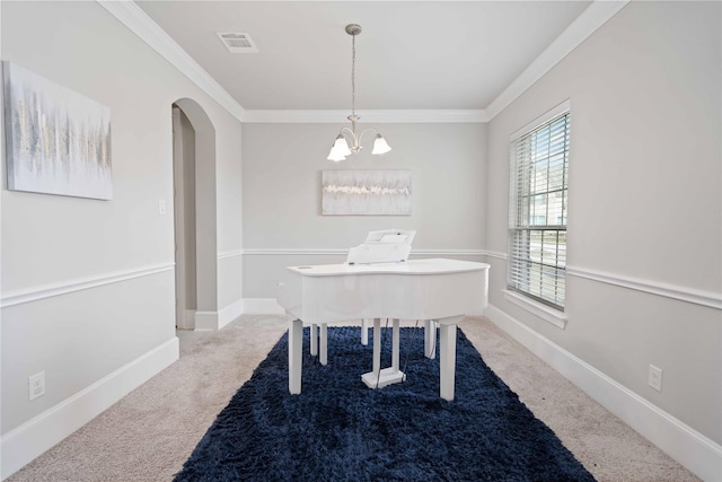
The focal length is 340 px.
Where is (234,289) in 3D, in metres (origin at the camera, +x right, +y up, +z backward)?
(-1.57, -0.60, -4.23)

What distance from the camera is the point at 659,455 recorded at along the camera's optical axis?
1.72 metres

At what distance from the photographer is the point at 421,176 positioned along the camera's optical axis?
14.5 feet

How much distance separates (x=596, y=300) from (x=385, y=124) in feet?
10.1

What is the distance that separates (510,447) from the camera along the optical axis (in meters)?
1.74

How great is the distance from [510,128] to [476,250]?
5.06 ft

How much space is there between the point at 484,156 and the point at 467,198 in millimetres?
575

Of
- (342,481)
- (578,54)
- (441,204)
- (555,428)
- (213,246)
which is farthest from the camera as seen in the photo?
(441,204)

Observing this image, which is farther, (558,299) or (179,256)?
(179,256)

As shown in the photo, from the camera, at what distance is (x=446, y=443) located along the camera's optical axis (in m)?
1.78

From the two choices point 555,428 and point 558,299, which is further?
point 558,299

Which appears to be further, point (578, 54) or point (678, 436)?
point (578, 54)

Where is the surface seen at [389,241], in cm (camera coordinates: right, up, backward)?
(20, 0, -239)

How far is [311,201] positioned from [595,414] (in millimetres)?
3520

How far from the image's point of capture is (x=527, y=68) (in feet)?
10.2

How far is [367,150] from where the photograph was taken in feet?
14.5

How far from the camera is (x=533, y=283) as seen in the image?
10.8ft

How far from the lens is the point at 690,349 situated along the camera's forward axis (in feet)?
5.39

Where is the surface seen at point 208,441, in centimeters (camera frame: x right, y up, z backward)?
(-80, -105, -178)

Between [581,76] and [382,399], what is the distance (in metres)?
2.66

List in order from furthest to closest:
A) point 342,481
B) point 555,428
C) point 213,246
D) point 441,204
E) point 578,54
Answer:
point 441,204 > point 213,246 > point 578,54 > point 555,428 > point 342,481

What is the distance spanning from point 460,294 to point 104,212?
2.27m

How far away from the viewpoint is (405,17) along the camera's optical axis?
237cm
